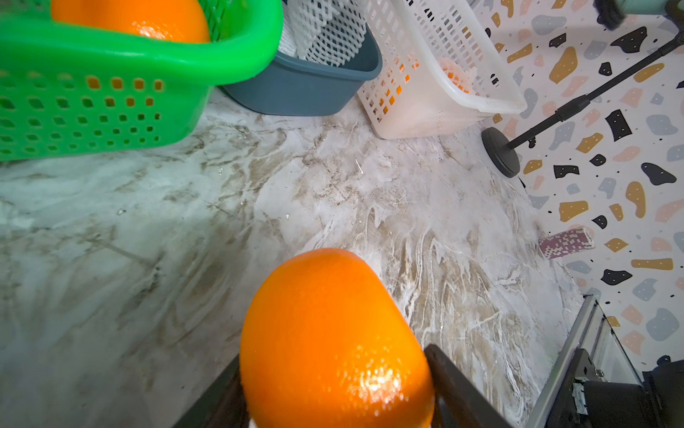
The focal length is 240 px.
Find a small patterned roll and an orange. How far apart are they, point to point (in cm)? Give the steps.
Small patterned roll: pixel (566, 243), depth ≈ 43.0 cm
Orange: pixel (333, 341), depth ≈ 6.9 cm
Difference across the image ≈ 41.2 cm
Depth difference = 43.0 − 6.9 = 36.1 cm
Straight-line distance = √(difference across the image² + depth difference²) = √(41.2² + 36.1²) = 54.8 cm
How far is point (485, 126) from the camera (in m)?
0.55
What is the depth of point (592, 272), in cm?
51.5
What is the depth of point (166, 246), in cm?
14.2
